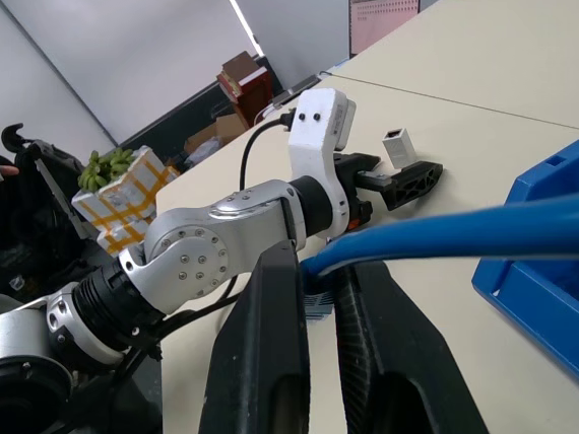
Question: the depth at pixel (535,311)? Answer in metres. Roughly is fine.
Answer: Maybe 0.18 metres.

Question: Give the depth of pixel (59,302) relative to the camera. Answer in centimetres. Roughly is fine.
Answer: Depth: 26 centimetres.

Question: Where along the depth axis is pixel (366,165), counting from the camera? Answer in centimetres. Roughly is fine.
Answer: 33 centimetres or so.

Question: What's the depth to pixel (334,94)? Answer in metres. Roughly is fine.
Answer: Close to 0.28 metres.

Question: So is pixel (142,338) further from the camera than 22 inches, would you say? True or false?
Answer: False.

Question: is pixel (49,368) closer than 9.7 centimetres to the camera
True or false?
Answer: False.

